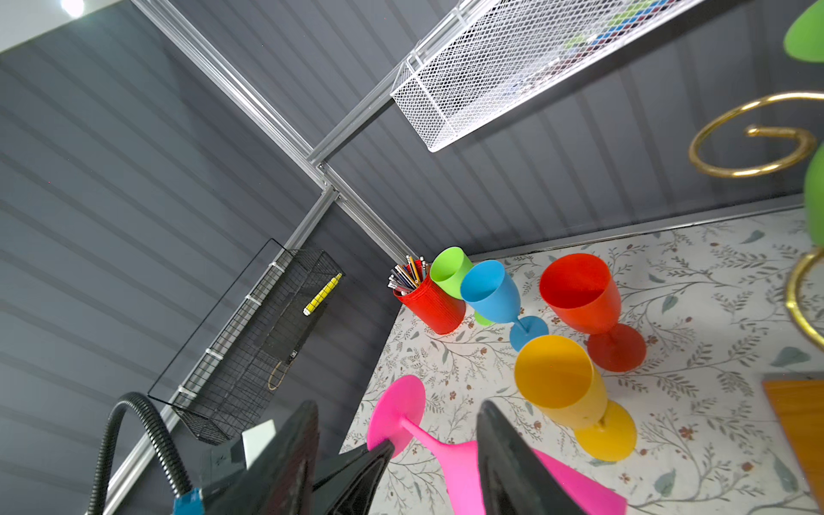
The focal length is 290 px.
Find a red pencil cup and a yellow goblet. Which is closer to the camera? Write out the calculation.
Red pencil cup: at (442, 310), depth ≈ 66.1 cm
Yellow goblet: at (559, 381), depth ≈ 37.7 cm
Compare the depths: 37.7 < 66.1
Closer: yellow goblet
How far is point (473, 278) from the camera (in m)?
0.524
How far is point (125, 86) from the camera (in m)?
0.586
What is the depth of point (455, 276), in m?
0.550
